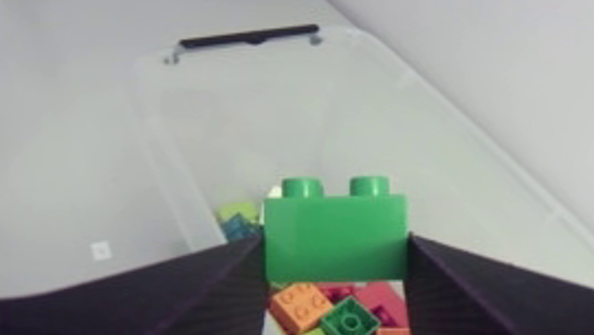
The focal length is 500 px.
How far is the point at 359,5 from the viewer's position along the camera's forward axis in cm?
78.6

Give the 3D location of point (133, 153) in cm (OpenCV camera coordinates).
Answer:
(-16.6, -1.2, 49.0)

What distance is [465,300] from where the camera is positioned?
0.065m

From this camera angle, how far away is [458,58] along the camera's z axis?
24.75 inches

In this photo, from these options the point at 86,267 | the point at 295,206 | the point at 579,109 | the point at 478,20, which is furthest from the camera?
the point at 478,20

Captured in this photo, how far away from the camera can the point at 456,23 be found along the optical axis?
618 mm

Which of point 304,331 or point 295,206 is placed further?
point 304,331

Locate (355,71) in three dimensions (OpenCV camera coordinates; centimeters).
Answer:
(4.4, -7.3, 37.8)

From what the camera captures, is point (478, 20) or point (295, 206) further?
point (478, 20)

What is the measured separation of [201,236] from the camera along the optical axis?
214mm

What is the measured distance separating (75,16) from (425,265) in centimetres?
72.0

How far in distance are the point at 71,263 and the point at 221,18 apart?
465 mm

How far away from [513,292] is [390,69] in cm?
30.3

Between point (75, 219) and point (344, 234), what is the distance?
0.377 metres

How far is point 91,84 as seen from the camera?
55.7 centimetres

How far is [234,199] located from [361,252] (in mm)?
324

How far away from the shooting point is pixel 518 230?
0.275 m

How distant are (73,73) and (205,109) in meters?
0.311

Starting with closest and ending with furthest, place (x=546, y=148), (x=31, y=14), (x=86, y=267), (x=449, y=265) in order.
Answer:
1. (x=449, y=265)
2. (x=86, y=267)
3. (x=546, y=148)
4. (x=31, y=14)

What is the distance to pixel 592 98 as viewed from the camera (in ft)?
1.537

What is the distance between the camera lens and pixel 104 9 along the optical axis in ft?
2.276

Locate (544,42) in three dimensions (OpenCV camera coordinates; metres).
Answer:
(0.281, -0.138, 0.508)

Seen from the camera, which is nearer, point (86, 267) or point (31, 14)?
point (86, 267)
